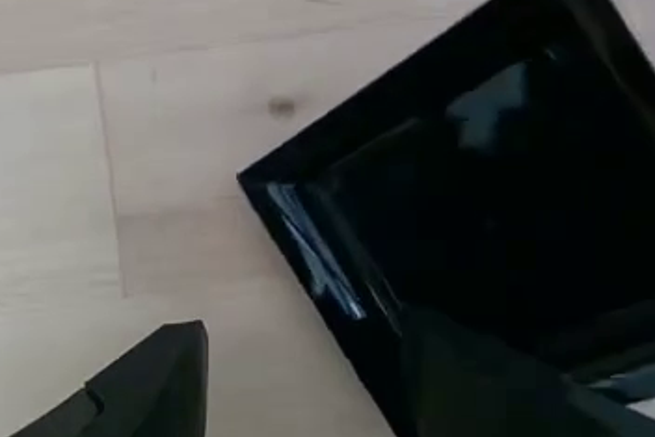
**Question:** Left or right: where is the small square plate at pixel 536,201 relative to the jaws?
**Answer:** The answer is right.

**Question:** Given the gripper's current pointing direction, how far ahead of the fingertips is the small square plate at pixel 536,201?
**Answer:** Roughly 0.6 inches ahead of the tips.

